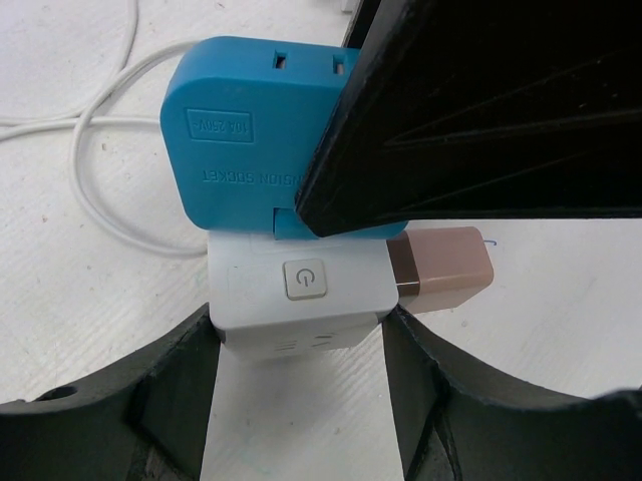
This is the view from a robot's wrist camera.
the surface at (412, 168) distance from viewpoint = 0.082 meters
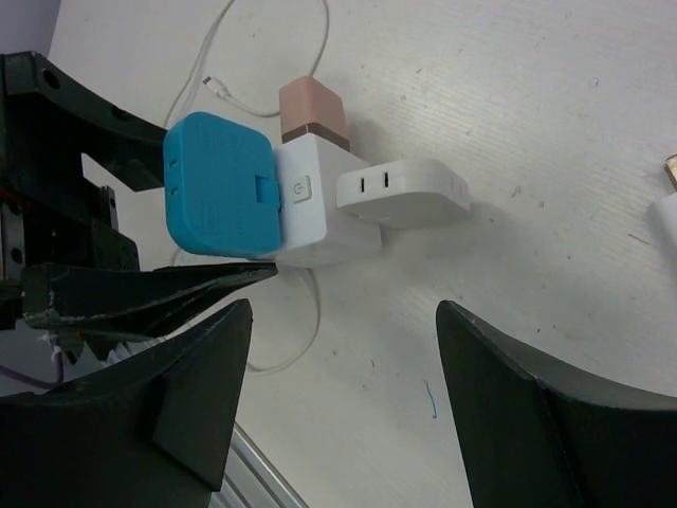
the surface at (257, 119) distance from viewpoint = 0.342 meters
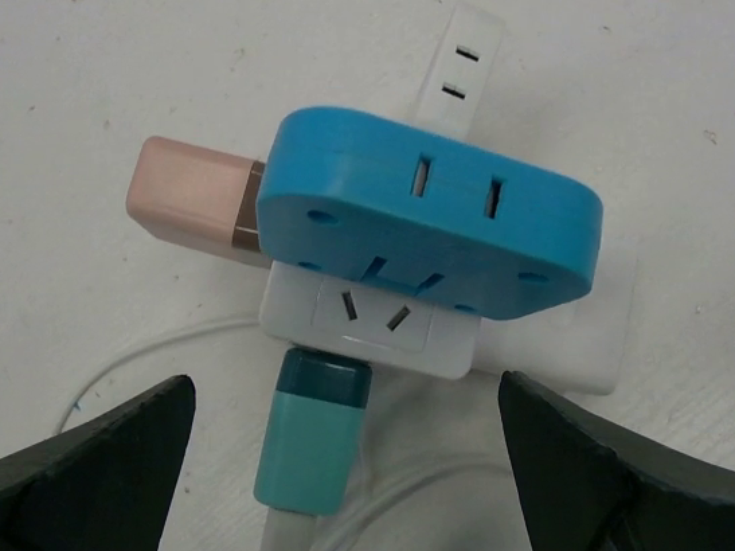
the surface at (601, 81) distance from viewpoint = 0.224 meters
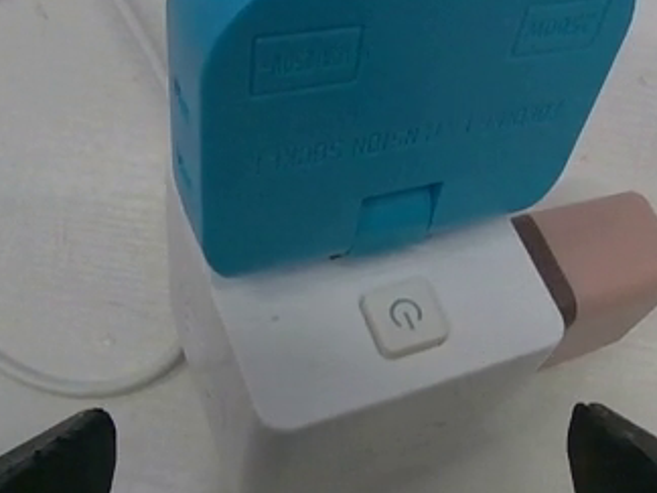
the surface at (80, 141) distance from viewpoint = 0.227 meters
